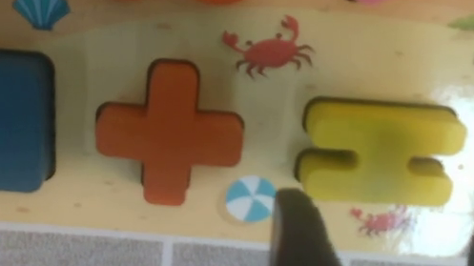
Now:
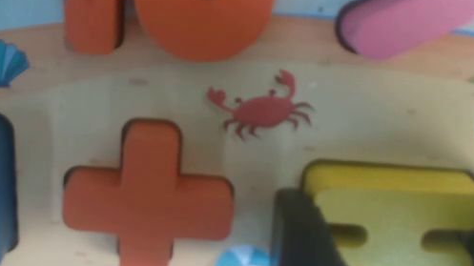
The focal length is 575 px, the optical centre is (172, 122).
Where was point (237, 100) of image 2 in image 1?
[248, 43]
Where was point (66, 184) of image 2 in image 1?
[98, 118]
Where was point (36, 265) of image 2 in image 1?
[70, 193]
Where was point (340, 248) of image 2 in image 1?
[335, 171]
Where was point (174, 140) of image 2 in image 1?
[193, 78]
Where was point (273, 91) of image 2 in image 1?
[279, 34]
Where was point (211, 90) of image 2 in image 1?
[225, 33]
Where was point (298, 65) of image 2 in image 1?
[301, 11]
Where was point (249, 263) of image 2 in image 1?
[256, 192]
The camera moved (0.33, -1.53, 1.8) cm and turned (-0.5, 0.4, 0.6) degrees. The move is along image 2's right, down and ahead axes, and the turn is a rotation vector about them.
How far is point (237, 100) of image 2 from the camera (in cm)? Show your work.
In image 1: (248, 43)
Lens distortion: small
With the camera's turn undone = (248, 43) rotated by (0.5, -0.4, -0.6) degrees = (243, 37)
Shift in y = 37 − 100 = -63 px
Pixels from centre = 37 − 122 = -85 px
Depth = (focal length × move down − pixels from centre × move ahead) ÷ shift = (575 × (-1.53) − (-85) × 1.8) ÷ (-63) = (-879.75 − (-153)) ÷ (-63) = -726.75 ÷ (-63) = 11.5 cm
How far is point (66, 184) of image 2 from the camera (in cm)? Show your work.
In image 1: (98, 118)
Lens distortion: small
With the camera's turn undone = (98, 118) rotated by (0.5, -0.4, -0.6) degrees = (94, 114)
Shift in y = 114 − 184 = -70 px
Pixels from centre = 114 − 122 = -8 px
Depth = (focal length × move down − pixels from centre × move ahead) ÷ shift = (575 × (-1.53) − (-8) × 1.8) ÷ (-70) = (-879.75 − (-14.4)) ÷ (-70) = -865.35 ÷ (-70) = 12.4 cm
